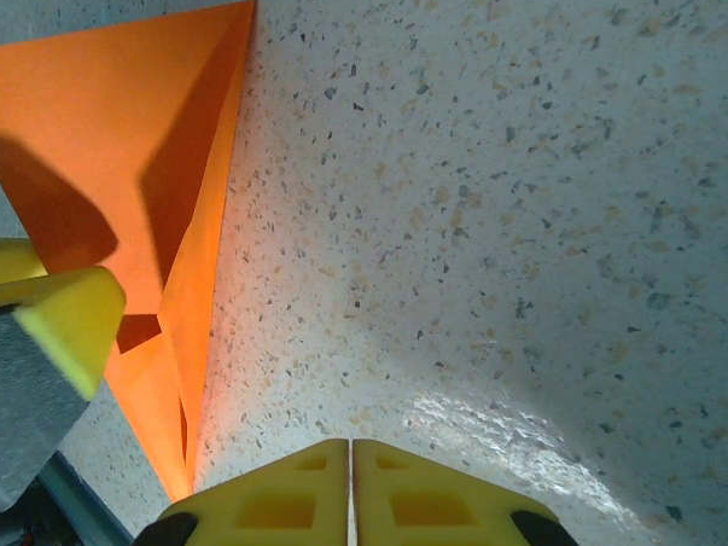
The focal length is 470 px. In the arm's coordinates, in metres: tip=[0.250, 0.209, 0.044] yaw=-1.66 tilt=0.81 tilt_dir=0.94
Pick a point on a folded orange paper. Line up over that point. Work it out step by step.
Folded orange paper: pixel (135, 150)
Spot straight below the gripper: (446, 415)
Error right in the picture ≈ -0.112 m
Error up in the picture ≈ 0.079 m
Picture right, in the arm's axes = (cos(yaw), sin(yaw)) = (cos(-1.66), sin(-1.66)) = (-0.089, -0.996)
Picture up, in the arm's axes = (-sin(yaw), cos(yaw)) = (0.996, -0.089)
Move = error right * picture right + error up * picture up = -0.112 * (-0.089, -0.996) + 0.079 * (0.996, -0.089) = (0.089, 0.105) m
Goal = tip + move = (0.250, 0.209) + (0.089, 0.105) = (0.339, 0.314) m
Length of the move = sqrt(0.089^2 + 0.105^2) = 0.138 m
Lined up to begin with (within 0.02 m)? 0.138 >= 0.02, so no
